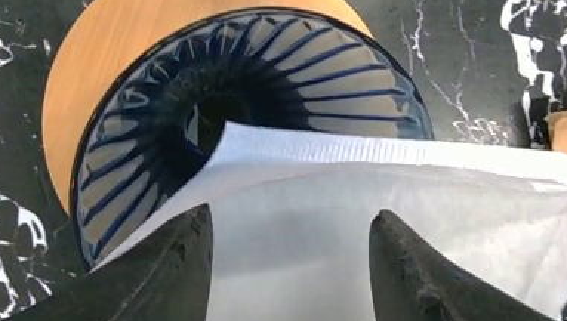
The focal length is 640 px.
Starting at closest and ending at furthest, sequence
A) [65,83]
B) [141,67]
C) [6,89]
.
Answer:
[141,67] → [65,83] → [6,89]

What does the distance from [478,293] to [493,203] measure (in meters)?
0.061

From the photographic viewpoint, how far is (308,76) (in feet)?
0.601

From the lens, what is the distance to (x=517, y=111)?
1.213 ft

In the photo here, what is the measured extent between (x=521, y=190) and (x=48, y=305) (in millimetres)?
107

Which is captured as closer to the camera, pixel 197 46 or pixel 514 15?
pixel 197 46

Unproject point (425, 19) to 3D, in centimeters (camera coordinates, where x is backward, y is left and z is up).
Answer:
(-35.6, -8.0, 7.9)

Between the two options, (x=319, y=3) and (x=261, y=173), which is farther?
(x=319, y=3)

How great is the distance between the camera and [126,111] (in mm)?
155

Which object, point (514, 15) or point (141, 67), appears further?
point (514, 15)

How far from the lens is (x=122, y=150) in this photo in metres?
0.161

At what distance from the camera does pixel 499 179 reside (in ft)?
0.489

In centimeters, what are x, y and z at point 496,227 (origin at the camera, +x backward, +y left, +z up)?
(-14.9, -5.0, -1.5)

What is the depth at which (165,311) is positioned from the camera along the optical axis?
0.100 m

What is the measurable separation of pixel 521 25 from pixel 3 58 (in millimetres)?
288

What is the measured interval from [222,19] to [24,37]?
23.7 centimetres

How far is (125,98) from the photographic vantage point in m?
0.150

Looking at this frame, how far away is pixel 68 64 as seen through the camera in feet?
0.686

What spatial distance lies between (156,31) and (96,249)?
0.281 ft

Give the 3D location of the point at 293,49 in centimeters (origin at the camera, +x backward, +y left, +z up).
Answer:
(-17.1, -0.3, 3.0)

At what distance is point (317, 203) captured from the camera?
0.155 m

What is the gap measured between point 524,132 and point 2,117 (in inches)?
11.65

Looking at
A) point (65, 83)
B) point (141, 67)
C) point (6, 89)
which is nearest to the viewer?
point (141, 67)
